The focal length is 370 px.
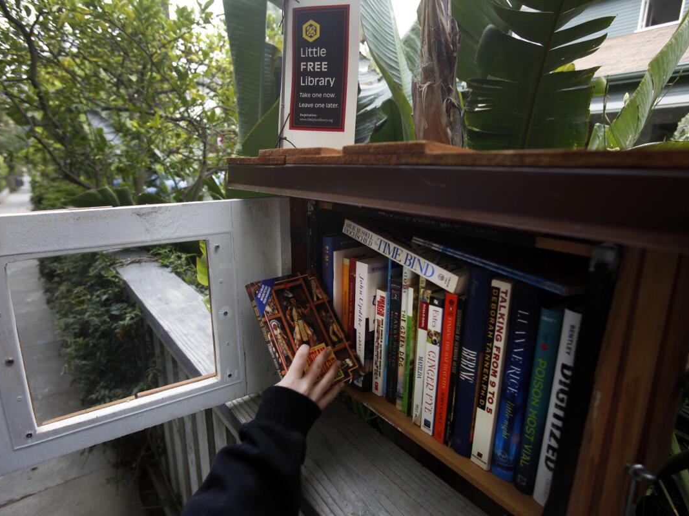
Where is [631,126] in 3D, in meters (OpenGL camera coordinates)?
(0.70, 0.32, -0.91)

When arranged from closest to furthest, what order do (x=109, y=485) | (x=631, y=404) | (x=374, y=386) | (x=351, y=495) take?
(x=631, y=404), (x=351, y=495), (x=374, y=386), (x=109, y=485)

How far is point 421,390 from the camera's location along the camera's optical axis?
702mm

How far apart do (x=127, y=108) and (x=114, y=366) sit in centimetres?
163

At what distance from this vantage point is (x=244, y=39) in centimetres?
111

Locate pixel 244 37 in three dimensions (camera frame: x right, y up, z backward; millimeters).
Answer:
(-301, 664, -1109)

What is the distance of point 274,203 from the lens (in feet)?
3.11

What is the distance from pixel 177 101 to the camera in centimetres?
234

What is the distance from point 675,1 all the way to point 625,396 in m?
5.79

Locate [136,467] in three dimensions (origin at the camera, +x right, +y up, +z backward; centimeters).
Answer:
(-110, -111, -195)

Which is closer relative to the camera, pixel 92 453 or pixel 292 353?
pixel 292 353

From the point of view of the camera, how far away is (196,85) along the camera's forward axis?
239 centimetres

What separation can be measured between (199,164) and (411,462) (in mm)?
2629

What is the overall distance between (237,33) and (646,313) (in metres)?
1.21

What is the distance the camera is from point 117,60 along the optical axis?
2217 mm

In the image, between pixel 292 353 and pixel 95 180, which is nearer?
pixel 292 353

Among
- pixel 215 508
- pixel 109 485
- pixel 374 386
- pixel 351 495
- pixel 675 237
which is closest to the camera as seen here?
pixel 675 237

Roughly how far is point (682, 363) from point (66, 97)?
9.72 ft

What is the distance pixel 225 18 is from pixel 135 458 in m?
2.16

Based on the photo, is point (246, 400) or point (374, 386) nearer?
point (374, 386)

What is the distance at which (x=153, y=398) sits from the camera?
2.75 feet

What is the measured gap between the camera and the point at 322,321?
2.91ft

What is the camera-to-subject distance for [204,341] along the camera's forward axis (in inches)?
51.8
